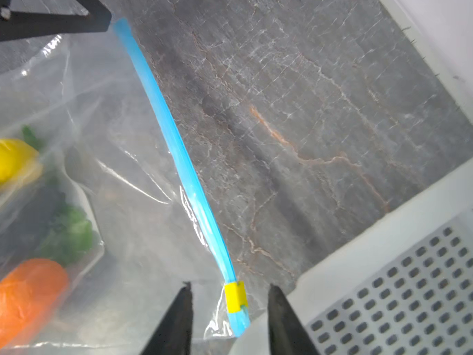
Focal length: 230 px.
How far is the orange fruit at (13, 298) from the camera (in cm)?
15.9
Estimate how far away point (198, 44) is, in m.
0.266
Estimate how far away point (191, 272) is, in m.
0.213
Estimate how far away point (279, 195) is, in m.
0.226
